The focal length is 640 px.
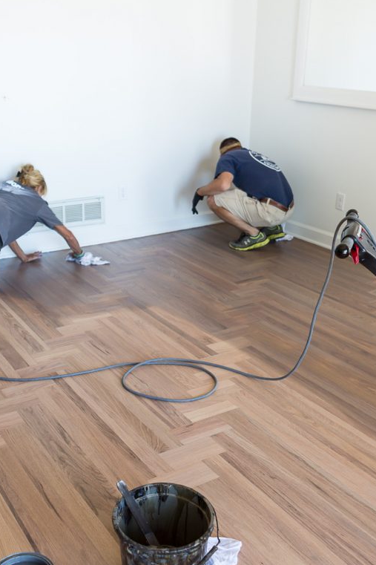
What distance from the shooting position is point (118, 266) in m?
4.43

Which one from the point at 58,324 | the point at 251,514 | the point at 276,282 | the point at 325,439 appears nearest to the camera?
the point at 251,514

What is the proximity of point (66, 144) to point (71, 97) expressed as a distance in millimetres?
315

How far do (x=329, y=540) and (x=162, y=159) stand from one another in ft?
11.8

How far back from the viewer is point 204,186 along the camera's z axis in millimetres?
4998

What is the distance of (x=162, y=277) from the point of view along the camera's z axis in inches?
166

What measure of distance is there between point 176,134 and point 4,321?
2.27 m

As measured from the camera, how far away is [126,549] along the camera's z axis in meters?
1.64

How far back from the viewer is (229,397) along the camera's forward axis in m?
2.77

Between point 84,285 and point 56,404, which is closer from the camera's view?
point 56,404

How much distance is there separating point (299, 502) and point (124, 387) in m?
0.99

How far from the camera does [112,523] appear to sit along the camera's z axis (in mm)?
1907

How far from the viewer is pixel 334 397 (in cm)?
279

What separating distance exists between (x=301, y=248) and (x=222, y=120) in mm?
1260

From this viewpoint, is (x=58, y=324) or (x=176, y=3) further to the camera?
(x=176, y=3)

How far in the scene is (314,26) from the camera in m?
4.79

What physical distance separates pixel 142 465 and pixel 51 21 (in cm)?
316

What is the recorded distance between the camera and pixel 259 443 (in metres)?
2.44

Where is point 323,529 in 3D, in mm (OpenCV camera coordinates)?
(430, 783, 2008)

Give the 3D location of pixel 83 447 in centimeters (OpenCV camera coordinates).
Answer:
(-40, 63, 239)

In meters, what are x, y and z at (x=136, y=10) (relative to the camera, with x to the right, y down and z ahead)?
(-0.37, -1.90, 4.58)

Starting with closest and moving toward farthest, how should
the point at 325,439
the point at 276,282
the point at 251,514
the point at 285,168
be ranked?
the point at 251,514 → the point at 325,439 → the point at 276,282 → the point at 285,168

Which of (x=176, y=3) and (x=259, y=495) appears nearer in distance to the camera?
(x=259, y=495)
